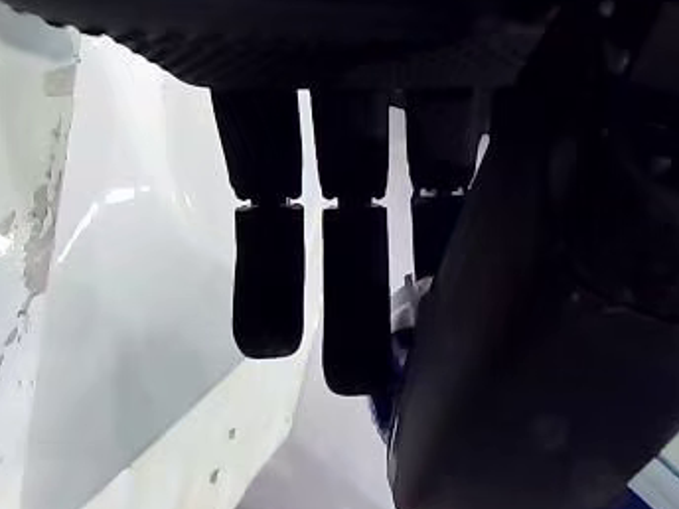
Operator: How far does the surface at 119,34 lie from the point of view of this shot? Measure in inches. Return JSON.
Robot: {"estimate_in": 2.8}
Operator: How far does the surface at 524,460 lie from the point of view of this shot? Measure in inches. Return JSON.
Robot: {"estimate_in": 2.4}
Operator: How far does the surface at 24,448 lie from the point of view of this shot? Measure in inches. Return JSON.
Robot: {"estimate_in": 8.6}
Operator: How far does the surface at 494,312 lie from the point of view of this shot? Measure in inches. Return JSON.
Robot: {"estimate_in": 2.1}
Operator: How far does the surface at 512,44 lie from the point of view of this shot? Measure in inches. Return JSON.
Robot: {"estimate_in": 2.4}
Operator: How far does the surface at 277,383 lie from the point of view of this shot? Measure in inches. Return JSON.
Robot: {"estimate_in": 21.6}
